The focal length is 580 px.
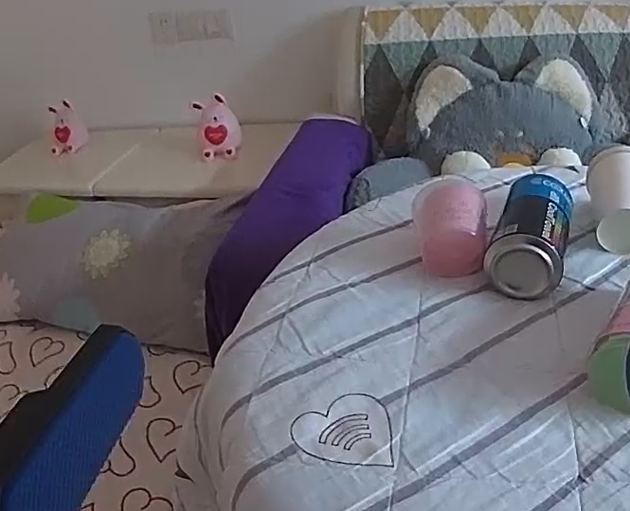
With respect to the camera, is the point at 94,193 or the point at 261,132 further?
the point at 261,132

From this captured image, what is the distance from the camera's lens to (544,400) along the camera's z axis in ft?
1.175

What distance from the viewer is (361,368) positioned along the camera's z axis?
16.17 inches

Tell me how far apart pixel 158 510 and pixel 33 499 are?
0.829 m

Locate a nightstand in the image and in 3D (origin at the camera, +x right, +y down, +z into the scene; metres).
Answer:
(137,167), at (-0.459, -0.215, 1.447)

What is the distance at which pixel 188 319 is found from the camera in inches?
42.64

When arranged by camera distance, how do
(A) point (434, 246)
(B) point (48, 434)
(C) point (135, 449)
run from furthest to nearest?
1. (C) point (135, 449)
2. (A) point (434, 246)
3. (B) point (48, 434)

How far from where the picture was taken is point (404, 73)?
1197 mm

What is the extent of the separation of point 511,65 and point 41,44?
1.418 metres

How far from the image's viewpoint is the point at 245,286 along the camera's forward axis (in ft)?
2.737

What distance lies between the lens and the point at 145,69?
158.4 centimetres

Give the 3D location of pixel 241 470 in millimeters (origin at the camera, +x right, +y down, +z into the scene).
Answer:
(-49, 140, 358)

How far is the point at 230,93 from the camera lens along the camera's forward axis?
1552 mm

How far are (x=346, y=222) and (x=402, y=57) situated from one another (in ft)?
2.398

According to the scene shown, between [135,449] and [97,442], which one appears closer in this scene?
[97,442]

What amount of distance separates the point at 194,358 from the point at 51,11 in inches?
47.21

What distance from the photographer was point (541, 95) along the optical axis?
3.424 ft

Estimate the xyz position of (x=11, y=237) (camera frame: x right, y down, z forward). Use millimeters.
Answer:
(-733, -19, 1278)
